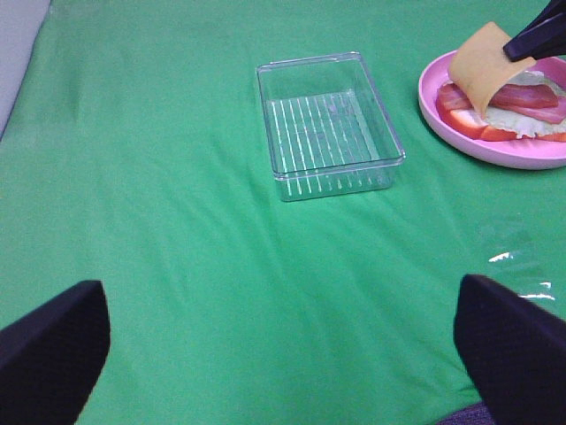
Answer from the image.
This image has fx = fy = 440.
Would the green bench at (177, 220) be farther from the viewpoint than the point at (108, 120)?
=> Nope.
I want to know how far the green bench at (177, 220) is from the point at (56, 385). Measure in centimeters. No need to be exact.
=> 36 centimeters.
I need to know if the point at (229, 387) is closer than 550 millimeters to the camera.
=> Yep.
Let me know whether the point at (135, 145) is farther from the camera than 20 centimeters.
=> Yep.
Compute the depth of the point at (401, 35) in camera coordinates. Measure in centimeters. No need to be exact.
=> 65 centimeters.
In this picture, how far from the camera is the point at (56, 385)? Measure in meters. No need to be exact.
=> 0.09 meters.
